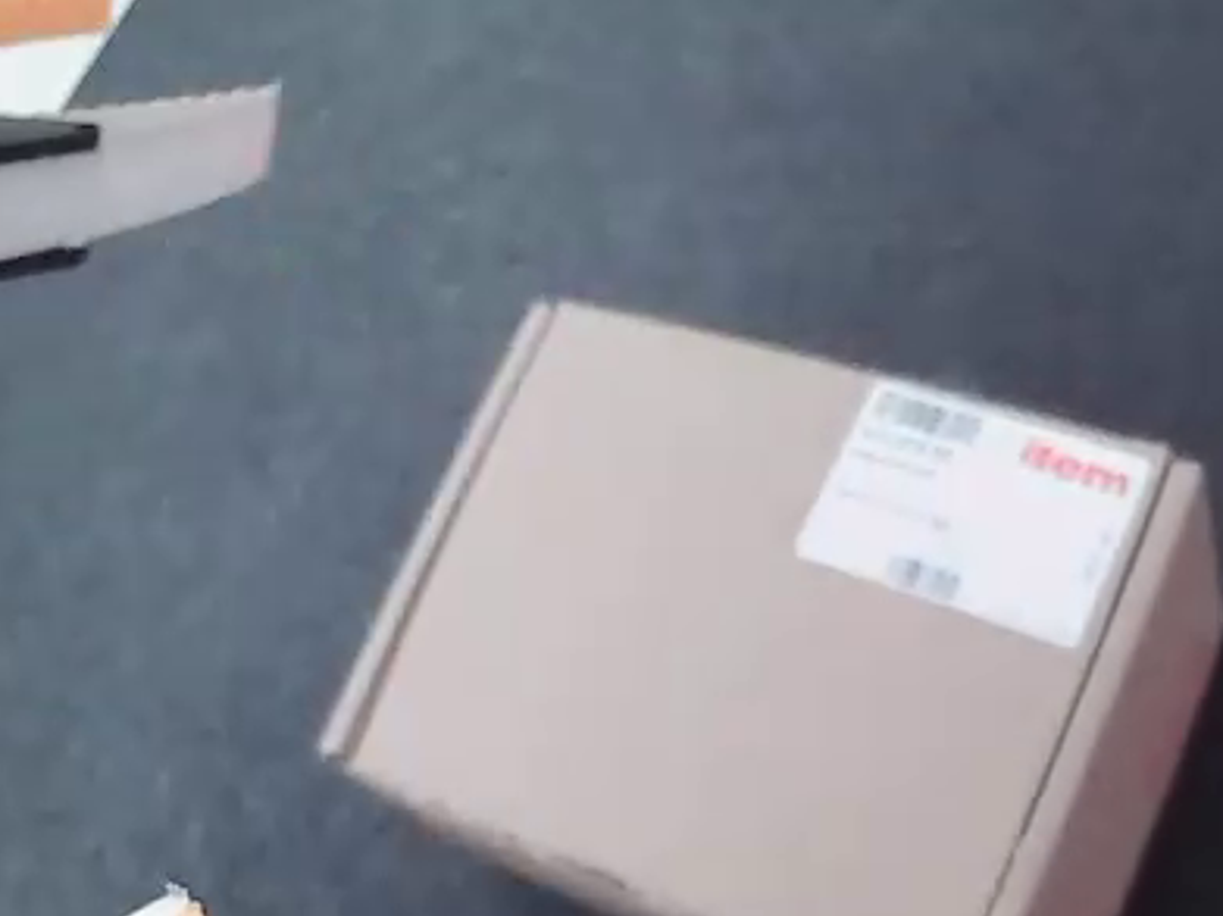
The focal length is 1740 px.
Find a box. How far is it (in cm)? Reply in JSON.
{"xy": [758, 679], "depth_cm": 37.1}
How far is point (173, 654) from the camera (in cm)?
53.7
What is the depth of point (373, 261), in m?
0.575
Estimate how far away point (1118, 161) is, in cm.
50.4
